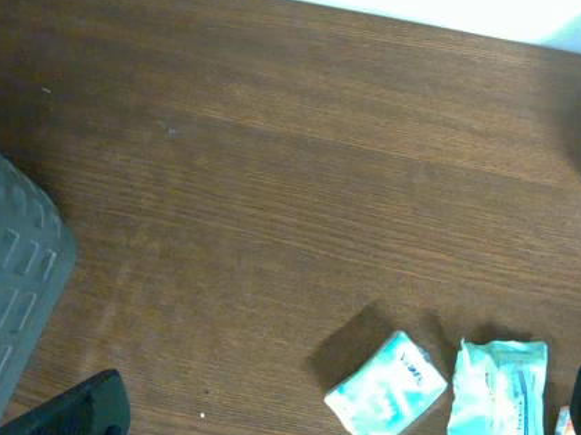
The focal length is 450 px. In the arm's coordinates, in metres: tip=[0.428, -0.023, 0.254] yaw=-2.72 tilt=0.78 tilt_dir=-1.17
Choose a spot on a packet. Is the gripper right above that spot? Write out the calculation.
Packet: pixel (495, 425)
Spot straight below the gripper: (341, 388)
Gap right in the picture ≈ 0.104 m
Gap up in the picture ≈ -0.024 m
Picture right, in the arm's axes = (cos(yaw), sin(yaw)) = (cos(-2.72), sin(-2.72)) = (-0.912, -0.409)
Picture up, in the arm's axes = (-sin(yaw), cos(yaw)) = (0.409, -0.912)
Move = gap right × picture right + gap up × picture up = 0.104 × (-0.912, -0.409) + (-0.024) × (0.409, -0.912) = (-0.105, -0.021) m
New position = tip + move = (0.428, -0.023) + (-0.105, -0.021) = (0.323, -0.044) m
Distance to move = √((-0.105)² + (-0.021)²) = 0.107 m
Lined up (within 0.02 m)? 0.107 ≥ 0.02, so no
